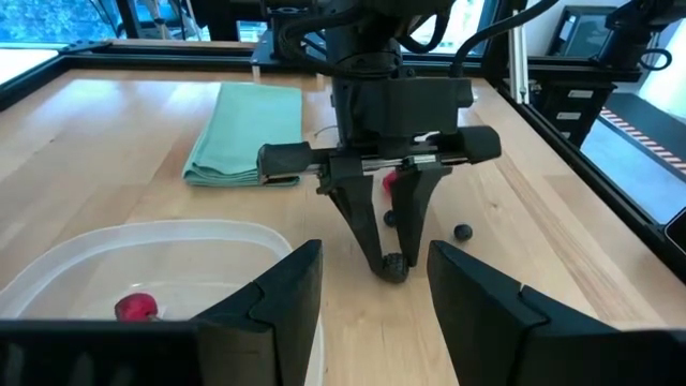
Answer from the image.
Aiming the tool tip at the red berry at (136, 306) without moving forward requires fourteen centimetres left and eight centimetres down.
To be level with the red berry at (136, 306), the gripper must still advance eight centimetres.
